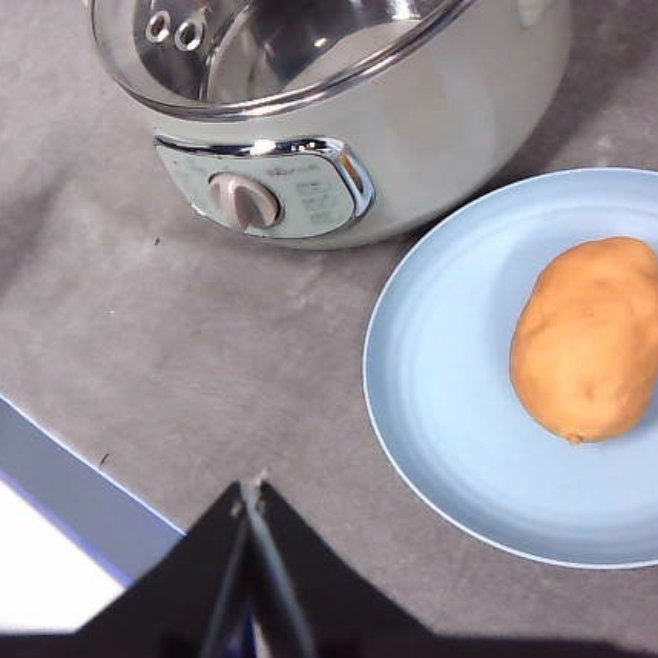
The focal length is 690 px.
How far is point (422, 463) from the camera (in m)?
0.348
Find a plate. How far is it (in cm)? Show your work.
Location: (439, 430)
Opposite edges: (545, 174), (545, 562)
Size in pixels = 562 - 174 = 388 px
Real size: about 19.7 cm
Distance from the camera = focal length * real size / size in pixels = 690 * 19.7 / 388 = 35.0 cm
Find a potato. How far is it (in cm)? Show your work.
Location: (592, 338)
Opposite edges: (554, 433), (632, 238)
Size in pixels = sqrt((632 - 554)^2 + (433 - 238)^2) = 210 px
Real size: about 9.2 cm
Distance from the camera = focal length * real size / size in pixels = 690 * 9.2 / 210 = 30.2 cm
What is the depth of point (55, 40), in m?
0.645
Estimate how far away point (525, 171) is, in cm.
39.8
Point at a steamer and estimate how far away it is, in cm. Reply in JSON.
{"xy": [468, 123], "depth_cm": 33.4}
